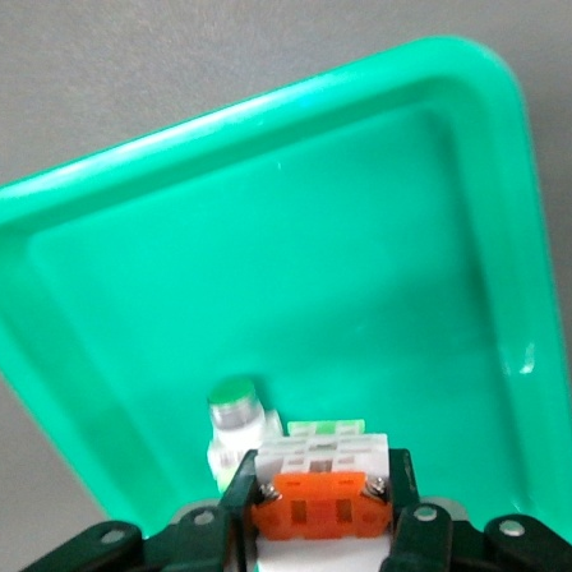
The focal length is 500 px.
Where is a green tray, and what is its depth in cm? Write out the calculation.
Pixel: (328, 239)
Edges: (3, 372), (552, 284)
Size in pixels = sqrt((552 - 3)^2 + (372 - 284)^2) = 556 px
Actual size: about 26.7 cm
Distance = focal length * actual size / size in pixels = 500 * 26.7 / 556 = 24.0 cm
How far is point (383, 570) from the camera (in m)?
0.090
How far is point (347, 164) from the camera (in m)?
0.232
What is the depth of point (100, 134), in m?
0.220
